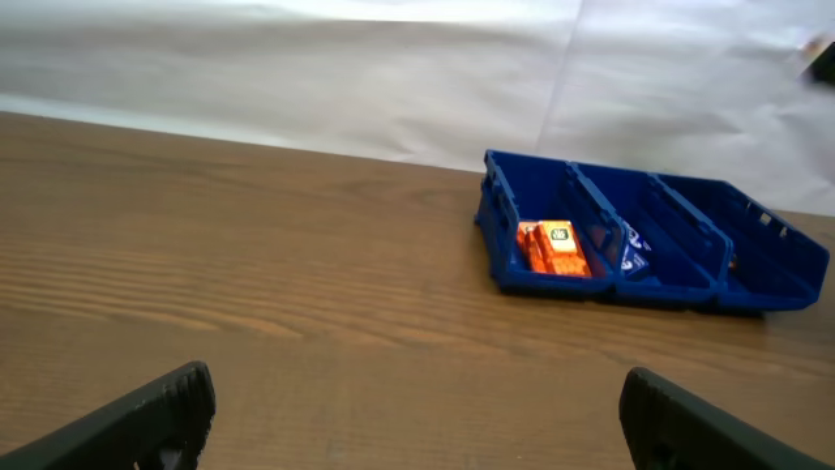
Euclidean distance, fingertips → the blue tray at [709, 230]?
around 405 millimetres
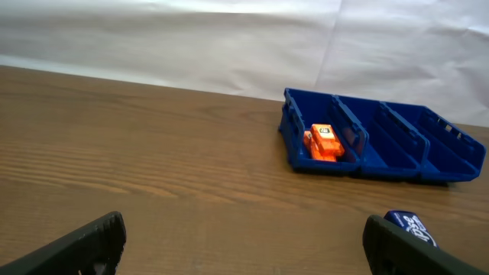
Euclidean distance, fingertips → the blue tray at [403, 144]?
around 420 millimetres
